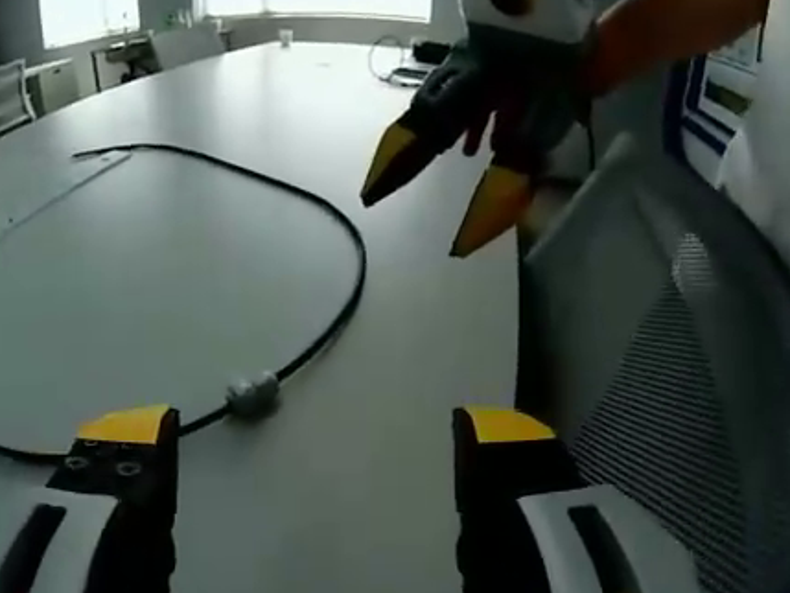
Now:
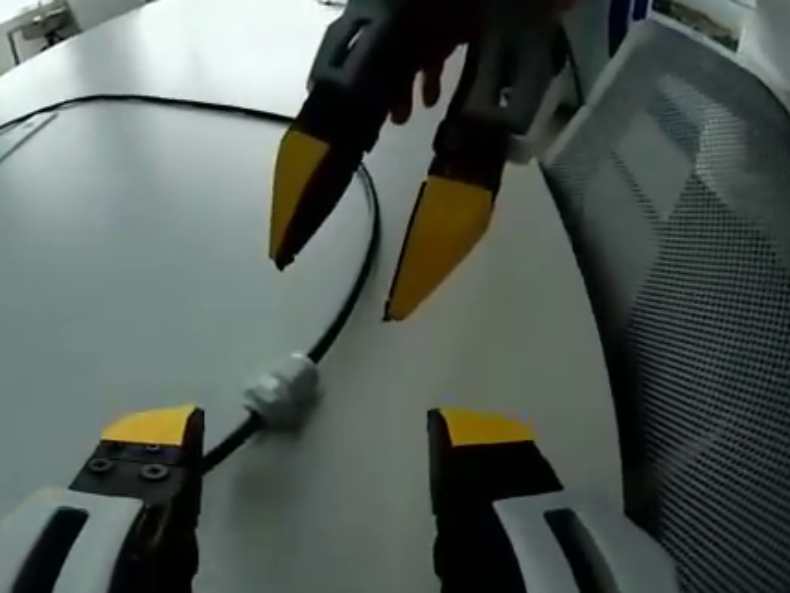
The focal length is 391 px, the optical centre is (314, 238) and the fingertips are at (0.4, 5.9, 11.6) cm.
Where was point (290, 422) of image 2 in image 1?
[253, 416]
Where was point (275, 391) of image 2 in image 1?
[246, 390]
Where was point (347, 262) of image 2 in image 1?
[331, 303]
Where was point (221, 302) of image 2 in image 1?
[232, 329]
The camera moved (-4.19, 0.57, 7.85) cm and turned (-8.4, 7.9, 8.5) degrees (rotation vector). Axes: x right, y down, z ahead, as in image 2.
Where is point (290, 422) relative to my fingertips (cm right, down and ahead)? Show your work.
Match in image 1: (253, 416)
Lens distortion: noticeable, but triangulation still works here
Corrected for the turn = (253, 416) rotated by (8.4, -7.9, -8.5) degrees = (224, 365)
Shift in x = 224 - 290 = -66 px
Pixels from centre = 224 - 314 = -90 px
Depth = (focal length × move right - pixels from centre × move ahead) / shift = (391 × (-4.19) - (-90) × 7.85) / (-66) = (-1638.29 - (-706.5)) / (-66) = -931.79 / (-66) = 14.1 cm
Right of the camera ≈ -0.9 cm
Down from the camera ≈ 7.1 cm
From the fingertips = (right, down, depth) - fingertips = (-0.9, 7.1, 14.1) - (0.4, 5.9, 11.6) = (-1.3, 1.2, 2.5) cm
Is that point where the fingertips would close? no
